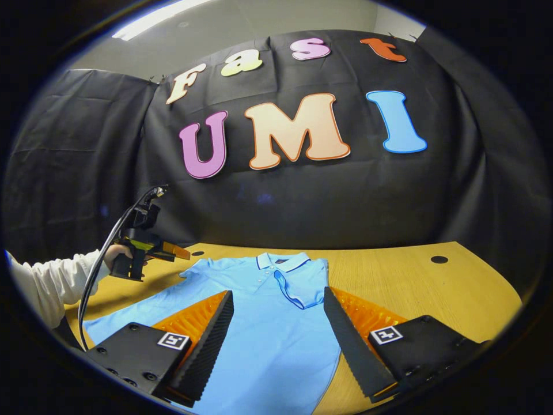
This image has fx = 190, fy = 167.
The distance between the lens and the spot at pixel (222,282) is 42.8 cm.
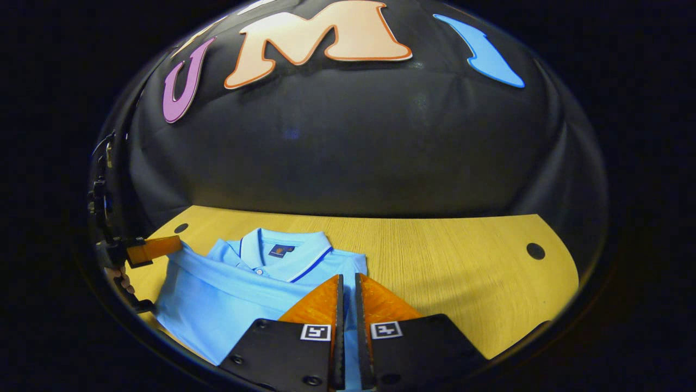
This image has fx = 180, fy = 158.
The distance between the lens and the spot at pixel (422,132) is 26.3 cm.
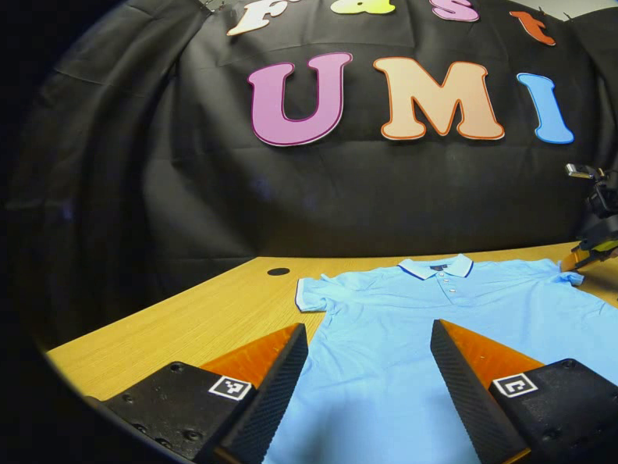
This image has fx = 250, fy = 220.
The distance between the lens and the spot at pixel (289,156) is 63.5 cm.
